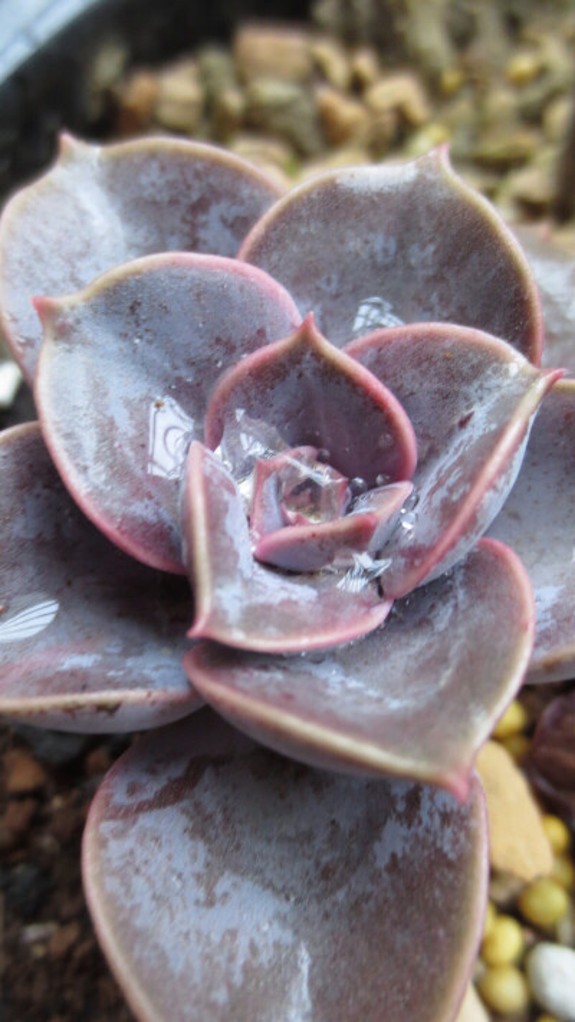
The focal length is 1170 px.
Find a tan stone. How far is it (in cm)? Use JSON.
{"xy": [512, 817], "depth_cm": 14.9}
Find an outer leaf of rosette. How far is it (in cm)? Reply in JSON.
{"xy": [391, 679], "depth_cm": 10.7}
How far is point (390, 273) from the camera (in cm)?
13.0
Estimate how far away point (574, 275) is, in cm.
14.1
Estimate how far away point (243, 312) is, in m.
0.120
